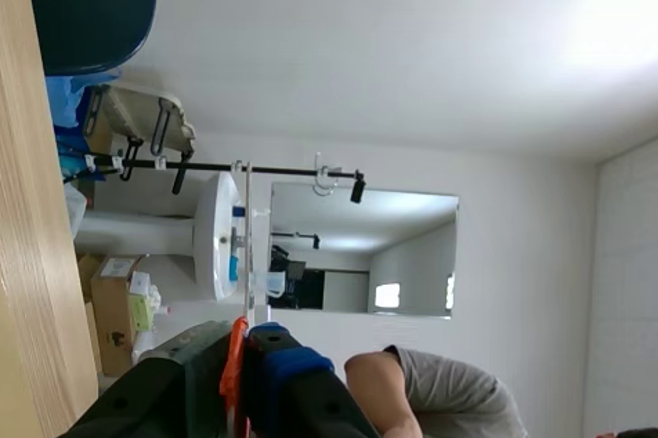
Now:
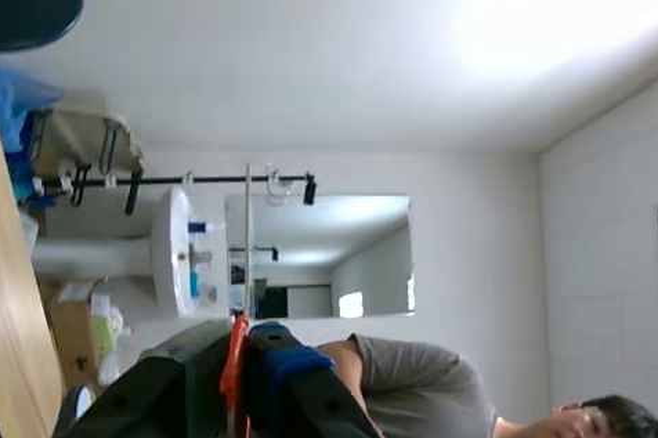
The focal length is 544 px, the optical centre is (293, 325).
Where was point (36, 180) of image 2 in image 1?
[88, 157]
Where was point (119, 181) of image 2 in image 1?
[168, 164]
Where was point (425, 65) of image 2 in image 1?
[490, 68]
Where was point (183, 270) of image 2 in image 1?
[223, 253]
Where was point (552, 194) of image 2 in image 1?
[609, 207]
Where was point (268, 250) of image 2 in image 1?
[310, 237]
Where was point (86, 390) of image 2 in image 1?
hidden
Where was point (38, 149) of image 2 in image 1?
[92, 125]
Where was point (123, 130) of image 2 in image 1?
[177, 111]
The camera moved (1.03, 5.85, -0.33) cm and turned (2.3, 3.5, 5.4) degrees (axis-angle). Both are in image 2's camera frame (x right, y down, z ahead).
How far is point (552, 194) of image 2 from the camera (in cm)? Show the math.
In image 1: (609, 207)
Lens distortion: small
Corrected for the turn = (609, 207) rotated by (-2.3, -3.5, -5.4) degrees = (553, 207)
Shift in y = 207 - 194 = 13 px
Pixels from centre = 207 - 325 = -118 px
Depth = (focal length · move down - pixels from centre · move ahead) / shift = (544 · 5.85 - (-118) · (-0.33)) / 13 = (3182.4 - 38.94) / 13 = 3143.46 / 13 = 241.8 cm
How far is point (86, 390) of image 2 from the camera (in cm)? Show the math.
In image 1: hidden, so can't triangulate
Depth by eye ≈ 69.9 cm
